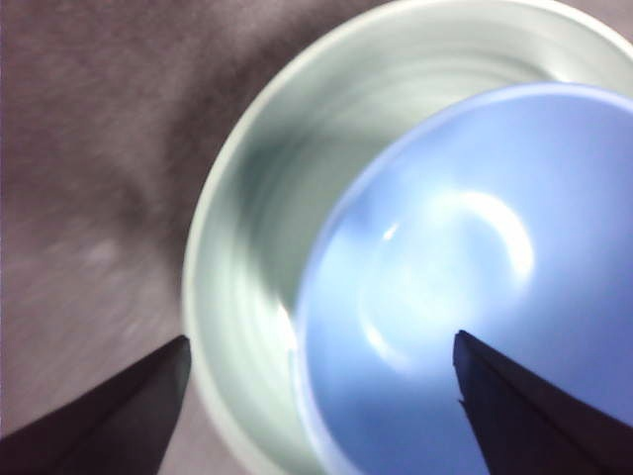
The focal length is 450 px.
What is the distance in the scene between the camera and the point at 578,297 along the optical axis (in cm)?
16.9

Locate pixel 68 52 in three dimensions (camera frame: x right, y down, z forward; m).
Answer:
(-0.084, -0.061, 0.148)

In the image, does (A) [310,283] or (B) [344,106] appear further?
(B) [344,106]

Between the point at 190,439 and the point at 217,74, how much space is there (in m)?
0.141

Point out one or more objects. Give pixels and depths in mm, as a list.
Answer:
- blue bowl (466, 298): 186 mm

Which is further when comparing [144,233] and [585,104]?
[144,233]

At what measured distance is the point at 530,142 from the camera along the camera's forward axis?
0.146 m

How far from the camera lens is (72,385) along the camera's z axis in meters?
0.170

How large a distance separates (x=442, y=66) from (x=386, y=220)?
0.058 meters

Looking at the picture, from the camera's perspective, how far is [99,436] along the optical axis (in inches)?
3.20

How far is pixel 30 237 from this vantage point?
0.157 metres

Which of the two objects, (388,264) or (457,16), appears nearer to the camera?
(457,16)

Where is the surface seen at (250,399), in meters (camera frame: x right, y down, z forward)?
(-0.027, 0.060, 0.166)

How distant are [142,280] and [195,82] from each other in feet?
0.242

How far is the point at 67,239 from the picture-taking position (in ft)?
0.522

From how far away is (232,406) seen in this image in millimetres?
160

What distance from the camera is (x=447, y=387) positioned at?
0.589 ft

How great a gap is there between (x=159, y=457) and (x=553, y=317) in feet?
0.476
